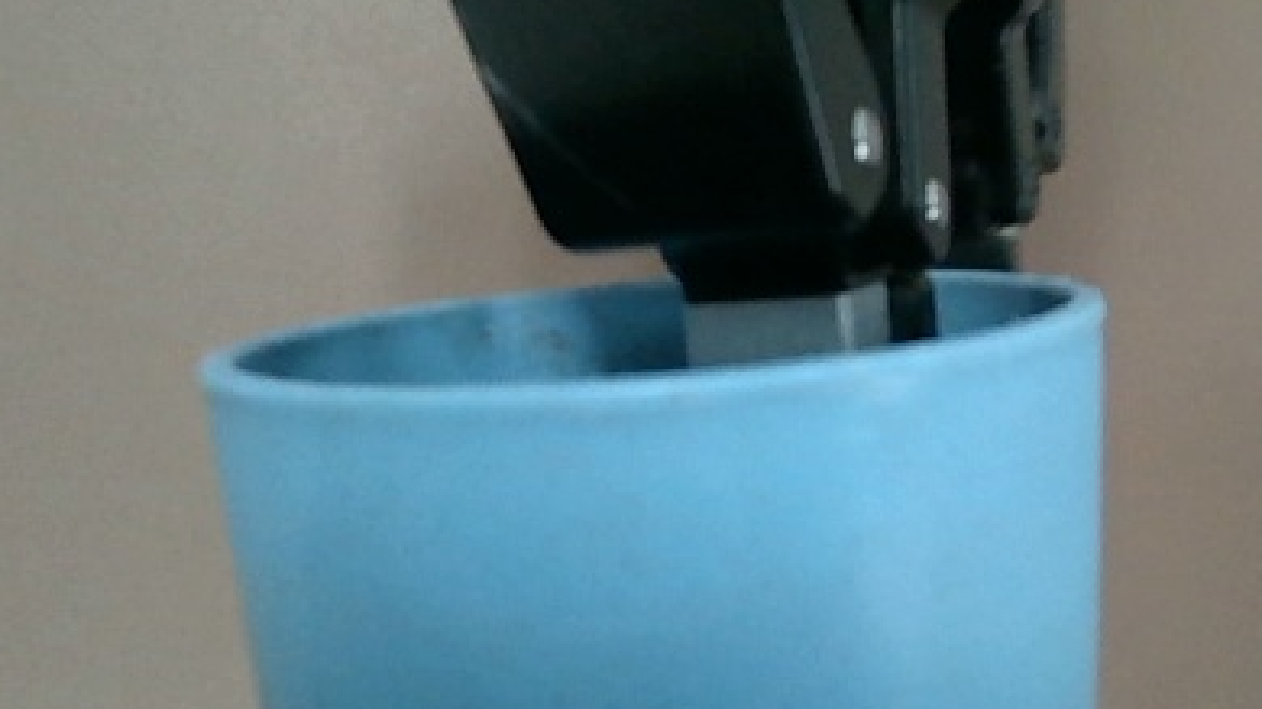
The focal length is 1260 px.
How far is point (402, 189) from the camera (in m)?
0.394
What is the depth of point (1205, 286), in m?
0.460
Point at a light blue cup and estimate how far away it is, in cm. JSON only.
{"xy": [677, 681], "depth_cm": 7.8}
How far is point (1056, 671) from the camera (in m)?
0.096
